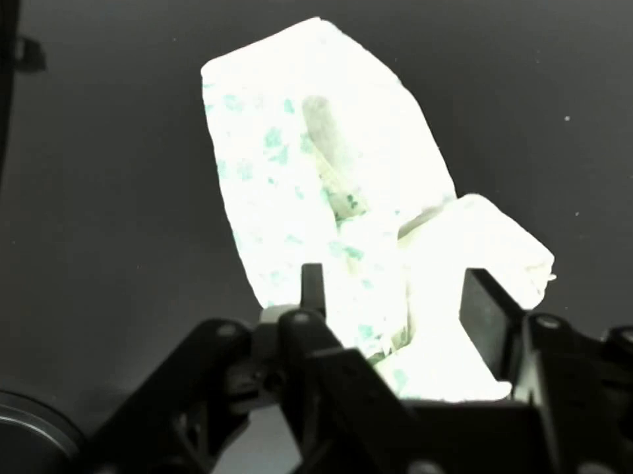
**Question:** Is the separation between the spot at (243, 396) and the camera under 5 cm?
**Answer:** no

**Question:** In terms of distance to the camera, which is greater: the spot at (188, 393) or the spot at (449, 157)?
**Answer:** spot at (449, 157)

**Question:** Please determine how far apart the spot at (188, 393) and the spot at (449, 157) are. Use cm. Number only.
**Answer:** 22.4

